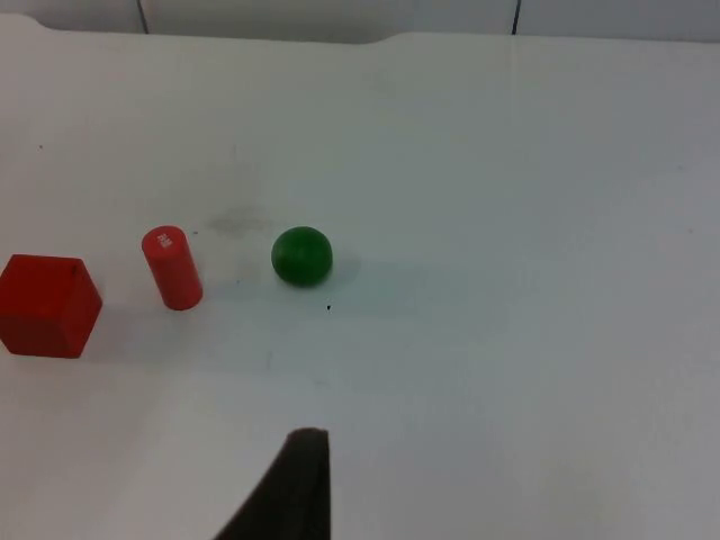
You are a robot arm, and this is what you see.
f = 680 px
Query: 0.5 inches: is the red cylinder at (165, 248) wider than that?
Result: yes
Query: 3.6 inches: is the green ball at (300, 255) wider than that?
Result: no
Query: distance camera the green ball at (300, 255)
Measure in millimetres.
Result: 486 millimetres
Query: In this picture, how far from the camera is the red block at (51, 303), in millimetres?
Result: 443 millimetres
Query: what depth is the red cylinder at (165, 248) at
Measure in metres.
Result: 0.456 metres
